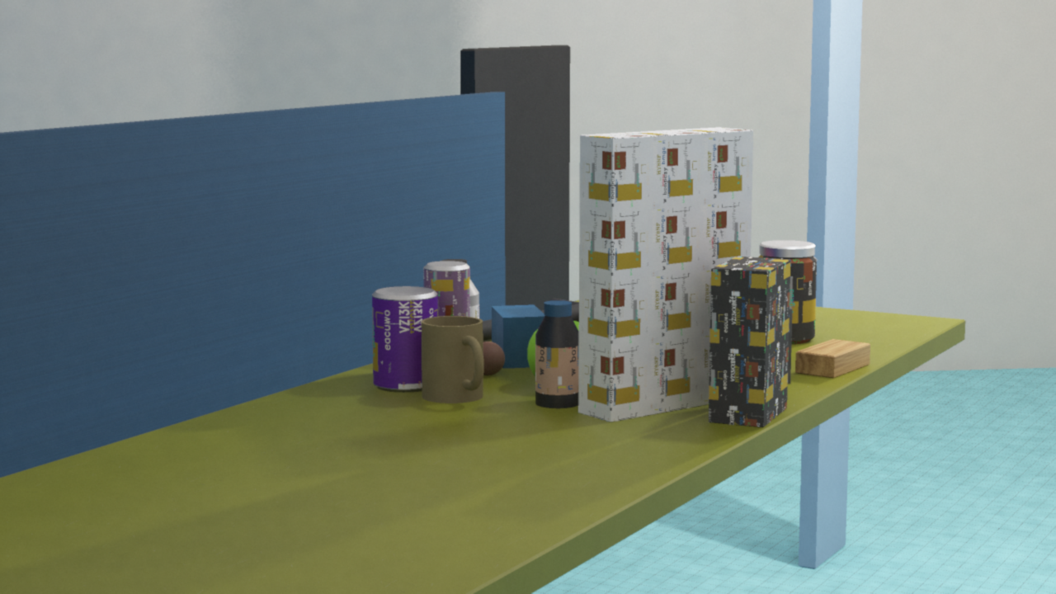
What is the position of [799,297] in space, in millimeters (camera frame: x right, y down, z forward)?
(345, 1, 2250)

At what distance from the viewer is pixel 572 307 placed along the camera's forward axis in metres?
2.400

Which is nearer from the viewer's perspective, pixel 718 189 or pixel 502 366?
pixel 718 189

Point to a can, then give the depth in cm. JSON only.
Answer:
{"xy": [400, 336], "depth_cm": 196.8}

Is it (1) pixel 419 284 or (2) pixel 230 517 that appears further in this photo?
(1) pixel 419 284

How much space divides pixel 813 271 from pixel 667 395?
17.98 inches

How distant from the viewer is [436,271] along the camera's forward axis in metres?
2.018

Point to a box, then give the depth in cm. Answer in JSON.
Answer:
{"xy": [655, 262], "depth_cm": 184.8}

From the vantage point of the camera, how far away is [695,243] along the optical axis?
187.8 centimetres

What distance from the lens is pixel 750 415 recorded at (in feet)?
5.972

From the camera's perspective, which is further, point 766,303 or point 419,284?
point 419,284

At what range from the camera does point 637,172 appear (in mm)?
1817

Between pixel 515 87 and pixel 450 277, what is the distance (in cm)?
164.4

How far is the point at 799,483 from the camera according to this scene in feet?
14.712

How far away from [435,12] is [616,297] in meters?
3.781

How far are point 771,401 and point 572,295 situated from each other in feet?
12.605

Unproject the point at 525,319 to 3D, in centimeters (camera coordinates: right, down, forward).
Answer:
(-0.3, 2.7, 210.9)

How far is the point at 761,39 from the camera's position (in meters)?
5.622

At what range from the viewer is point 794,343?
2.264 metres
